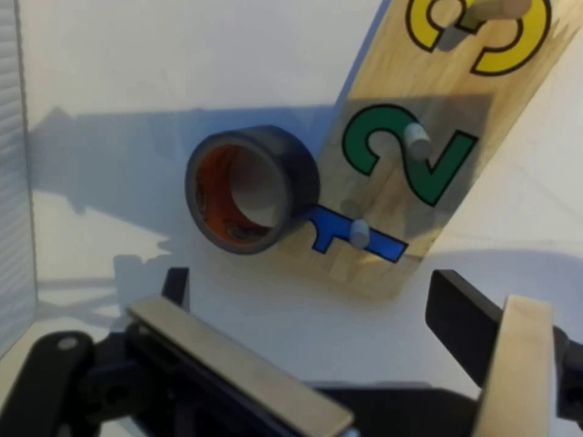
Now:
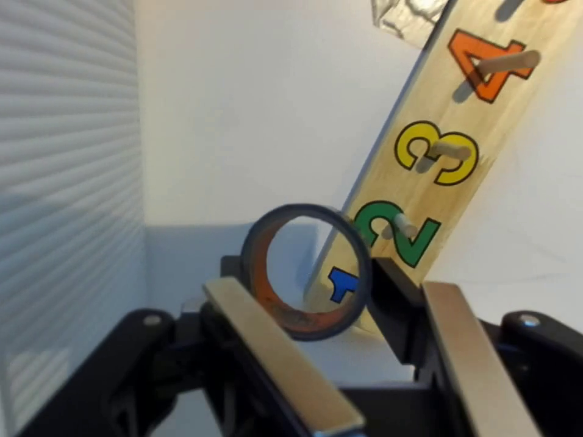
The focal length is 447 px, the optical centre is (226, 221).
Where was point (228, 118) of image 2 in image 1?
out of view
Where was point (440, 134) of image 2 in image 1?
out of view
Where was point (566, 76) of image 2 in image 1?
out of view
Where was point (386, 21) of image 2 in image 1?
out of view
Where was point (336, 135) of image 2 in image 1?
out of view
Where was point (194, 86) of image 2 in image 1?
out of view
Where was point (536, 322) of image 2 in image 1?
on the gripper
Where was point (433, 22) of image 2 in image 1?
out of view
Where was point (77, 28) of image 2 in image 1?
out of view
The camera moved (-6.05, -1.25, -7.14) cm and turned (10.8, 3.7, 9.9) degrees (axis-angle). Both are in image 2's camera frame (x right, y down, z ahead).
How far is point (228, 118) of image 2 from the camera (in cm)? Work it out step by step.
Same point in image 1: out of view, so can't triangulate
Estimated depth ≈ 24.9 cm
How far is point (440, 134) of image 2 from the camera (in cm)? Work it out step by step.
Same point in image 1: out of view, so can't triangulate
Estimated depth ≈ 22.5 cm
